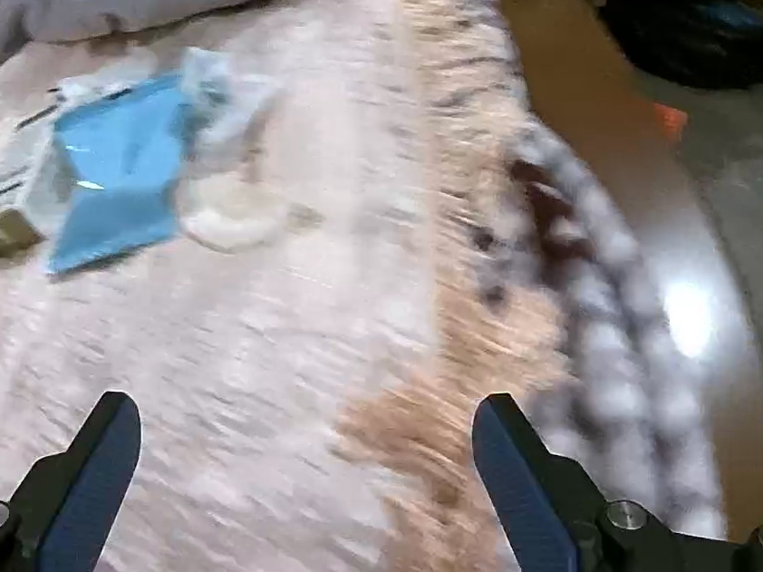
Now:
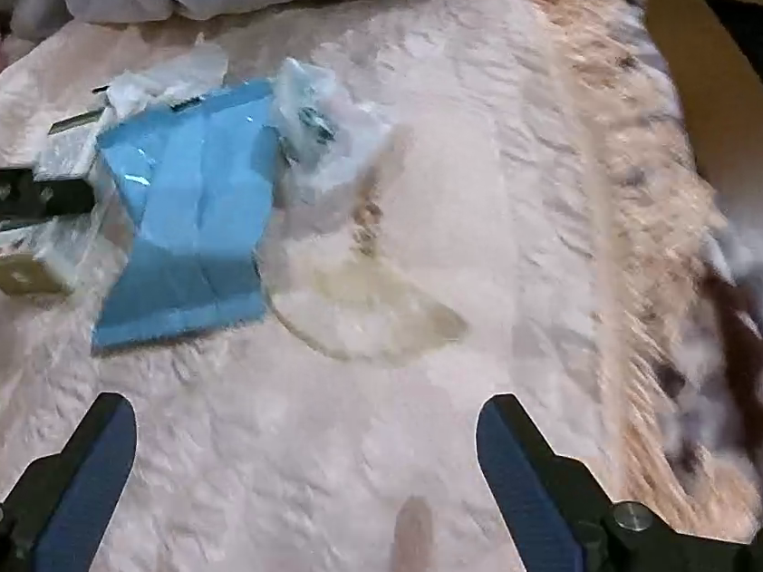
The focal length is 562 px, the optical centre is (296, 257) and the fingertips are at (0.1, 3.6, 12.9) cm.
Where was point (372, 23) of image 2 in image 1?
[265, 20]
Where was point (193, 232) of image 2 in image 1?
[122, 182]
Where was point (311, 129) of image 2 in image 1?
[207, 96]
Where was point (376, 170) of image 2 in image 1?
[260, 124]
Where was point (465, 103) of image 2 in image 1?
[328, 70]
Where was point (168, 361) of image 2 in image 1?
[104, 276]
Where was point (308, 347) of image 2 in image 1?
[205, 249]
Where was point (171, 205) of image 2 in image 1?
[108, 166]
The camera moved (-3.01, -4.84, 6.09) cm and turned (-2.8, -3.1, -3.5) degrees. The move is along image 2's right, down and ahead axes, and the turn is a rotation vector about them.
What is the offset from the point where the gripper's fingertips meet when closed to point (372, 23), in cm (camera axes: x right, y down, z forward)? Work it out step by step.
Same point in image 1: (265, 20)
Lens distortion: too large to triangulate
Depth ~ 27.2 cm
Right of the camera ~ 4.0 cm
Down from the camera ~ -12.2 cm
Offset = (right, down, depth) - fingertips = (4.0, -12.2, 27.2) - (0.1, 3.6, 12.9) = (3.9, -15.8, 14.3) cm
Is that point where the fingertips would close? no
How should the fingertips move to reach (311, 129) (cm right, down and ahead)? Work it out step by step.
Same point in image 1: (207, 96)
Lens distortion: too large to triangulate
Depth ~ 21.7 cm
Right of the camera ~ 0.6 cm
Down from the camera ~ -5.1 cm
Offset = (right, down, depth) - fingertips = (0.6, -5.1, 21.7) - (0.1, 3.6, 12.9) = (0.5, -8.7, 8.8) cm
Is that point where the fingertips would close? no
